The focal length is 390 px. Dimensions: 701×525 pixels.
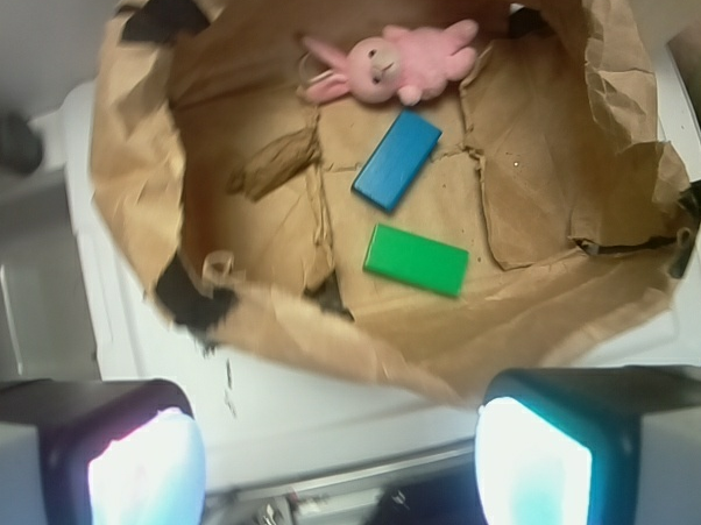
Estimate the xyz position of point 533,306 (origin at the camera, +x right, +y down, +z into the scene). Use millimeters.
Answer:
(94, 23, 200)

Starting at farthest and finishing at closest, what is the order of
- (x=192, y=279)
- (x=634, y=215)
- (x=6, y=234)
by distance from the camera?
(x=6, y=234) → (x=634, y=215) → (x=192, y=279)

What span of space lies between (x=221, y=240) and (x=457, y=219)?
0.512 ft

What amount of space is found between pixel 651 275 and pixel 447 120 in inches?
6.38

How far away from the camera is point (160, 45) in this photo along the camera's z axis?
0.473 ft

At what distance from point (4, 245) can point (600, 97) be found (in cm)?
44.9

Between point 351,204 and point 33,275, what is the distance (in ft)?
0.97

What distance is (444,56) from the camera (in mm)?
236

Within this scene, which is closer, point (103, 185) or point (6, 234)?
point (103, 185)

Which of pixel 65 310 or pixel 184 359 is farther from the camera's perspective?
pixel 65 310

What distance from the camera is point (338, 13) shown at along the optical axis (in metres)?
0.24

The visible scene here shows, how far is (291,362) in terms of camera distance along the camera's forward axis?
0.14m

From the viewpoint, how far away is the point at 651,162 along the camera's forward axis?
0.16 m

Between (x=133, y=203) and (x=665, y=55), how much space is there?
369mm

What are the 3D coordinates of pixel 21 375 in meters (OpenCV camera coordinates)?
(-0.297, 0.102, 0.309)

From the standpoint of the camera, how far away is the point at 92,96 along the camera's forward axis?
0.26 metres

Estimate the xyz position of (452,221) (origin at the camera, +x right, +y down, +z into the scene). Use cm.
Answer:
(6.8, -2.7, 25.9)

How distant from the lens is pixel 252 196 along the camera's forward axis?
0.25 meters

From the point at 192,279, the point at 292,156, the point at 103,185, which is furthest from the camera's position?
the point at 292,156

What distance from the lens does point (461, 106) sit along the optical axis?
0.26 m

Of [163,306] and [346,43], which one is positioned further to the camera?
[346,43]

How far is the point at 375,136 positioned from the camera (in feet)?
0.86

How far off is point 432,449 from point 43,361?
337 mm
